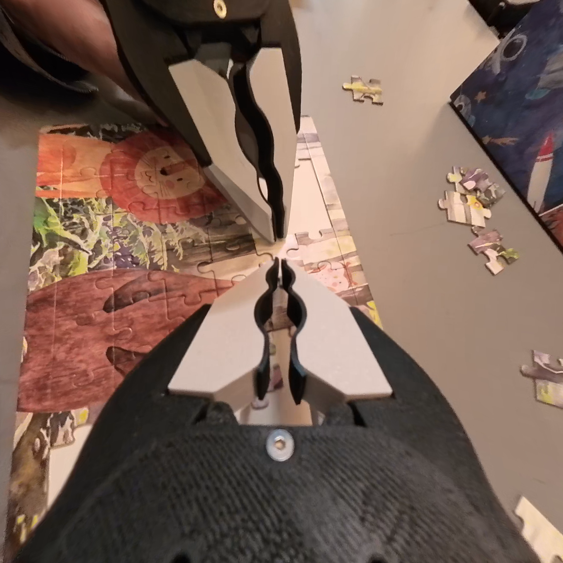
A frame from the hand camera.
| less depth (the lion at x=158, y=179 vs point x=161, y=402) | point x=161, y=402 |
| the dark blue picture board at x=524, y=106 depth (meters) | 0.206 |
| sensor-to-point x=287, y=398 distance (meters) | 0.143 |
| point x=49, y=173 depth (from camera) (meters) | 0.169 |
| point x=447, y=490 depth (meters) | 0.044 |
